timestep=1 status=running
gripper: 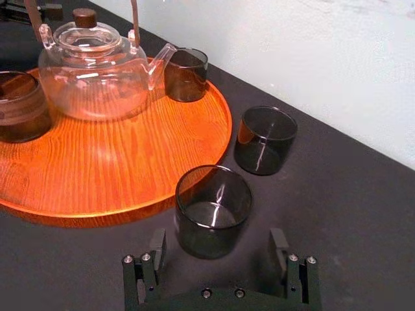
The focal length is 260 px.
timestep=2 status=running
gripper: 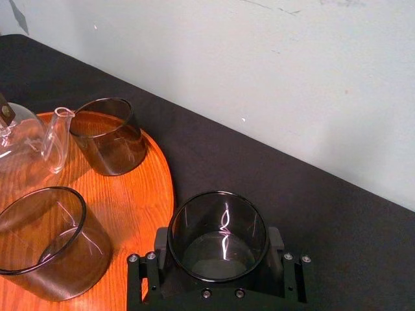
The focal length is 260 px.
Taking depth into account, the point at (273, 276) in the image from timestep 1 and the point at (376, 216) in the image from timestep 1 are 15 centimeters apart.
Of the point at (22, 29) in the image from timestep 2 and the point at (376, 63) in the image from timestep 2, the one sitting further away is the point at (22, 29) in the image from timestep 2.
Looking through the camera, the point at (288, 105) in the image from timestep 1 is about 43 centimeters away.
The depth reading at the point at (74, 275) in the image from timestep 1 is 21 centimeters.
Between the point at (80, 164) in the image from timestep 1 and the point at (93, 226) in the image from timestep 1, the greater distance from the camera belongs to the point at (80, 164) in the image from timestep 1.
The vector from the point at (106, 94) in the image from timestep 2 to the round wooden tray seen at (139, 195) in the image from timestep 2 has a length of 24 centimeters.
